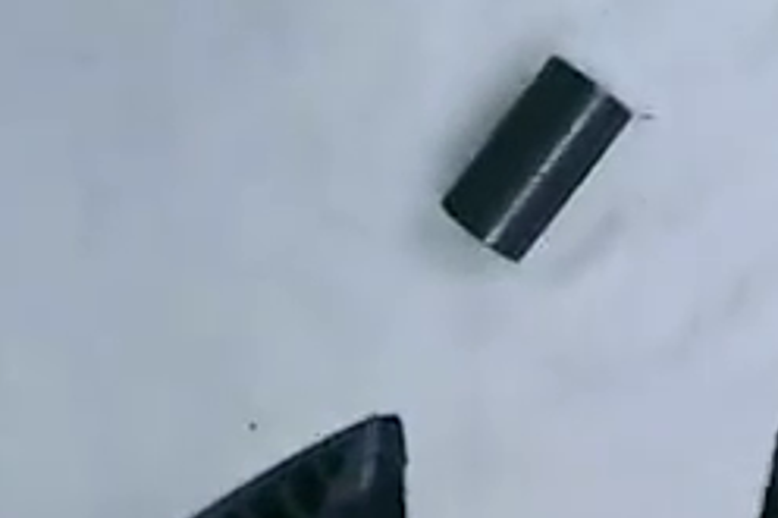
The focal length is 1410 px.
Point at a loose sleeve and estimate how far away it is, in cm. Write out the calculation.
Position in the image: (534, 158)
Endpoints: (473, 237), (595, 82)
Span in the image = sqrt((595 - 473)**2 + (237 - 82)**2) = 197 px
Actual span ~ 3.4 cm
Depth = focal length * actual span / span in the image = 1410 * 3.4 / 197 = 24.3 cm
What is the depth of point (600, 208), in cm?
25.6
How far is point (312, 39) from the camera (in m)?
0.268
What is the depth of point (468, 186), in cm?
24.8
